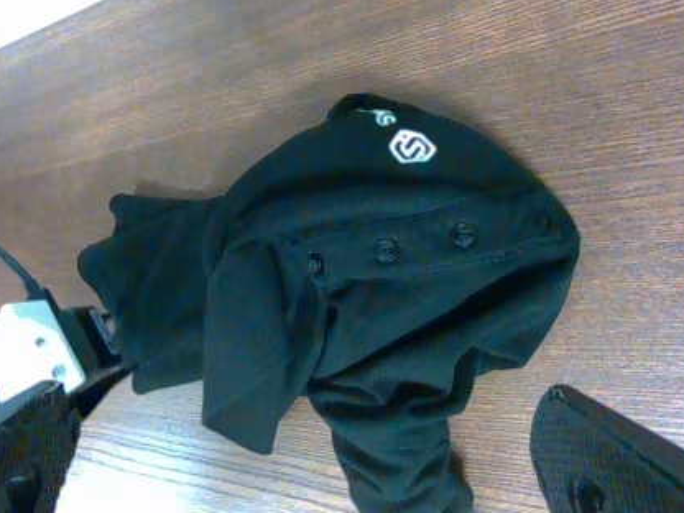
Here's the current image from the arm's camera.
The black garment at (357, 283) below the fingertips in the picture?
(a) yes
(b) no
(b) no

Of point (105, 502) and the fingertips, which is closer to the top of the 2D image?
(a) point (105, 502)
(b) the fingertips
(b) the fingertips

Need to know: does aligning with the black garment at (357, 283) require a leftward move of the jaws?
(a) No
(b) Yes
(a) No

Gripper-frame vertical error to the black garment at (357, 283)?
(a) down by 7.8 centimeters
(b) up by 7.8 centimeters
(a) down by 7.8 centimeters

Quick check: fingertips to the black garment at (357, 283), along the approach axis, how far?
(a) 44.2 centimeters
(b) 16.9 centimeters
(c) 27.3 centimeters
(b) 16.9 centimeters

